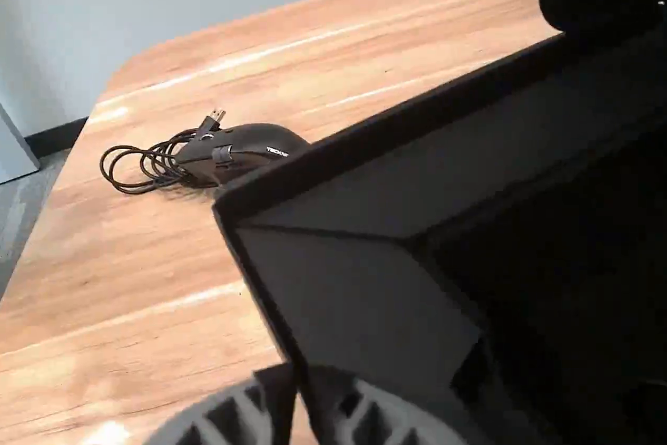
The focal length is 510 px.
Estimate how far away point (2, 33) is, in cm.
180.7
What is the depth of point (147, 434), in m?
0.283
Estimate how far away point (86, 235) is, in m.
0.429
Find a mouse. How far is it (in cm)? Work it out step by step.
Pixel: (217, 157)
Opposite edges: (186, 170), (285, 128)
Size in pixels = √((285 - 186)² + (170 - 128)²) = 108 px
Physical size ≈ 8.7 cm
Depth = focal length × physical size / size in pixels = 510 × 8.7 / 108 = 41.1 cm
